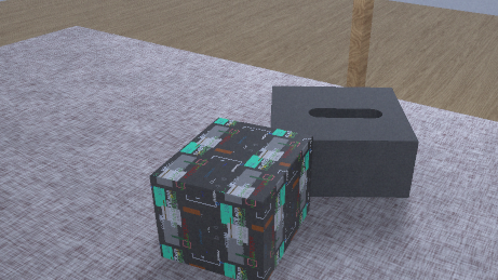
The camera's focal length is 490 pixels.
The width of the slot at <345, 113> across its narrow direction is 2.6 cm.
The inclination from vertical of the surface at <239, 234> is 0°.
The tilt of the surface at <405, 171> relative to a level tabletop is 90°.
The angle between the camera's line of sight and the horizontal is 28°.
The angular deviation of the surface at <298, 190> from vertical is 0°.
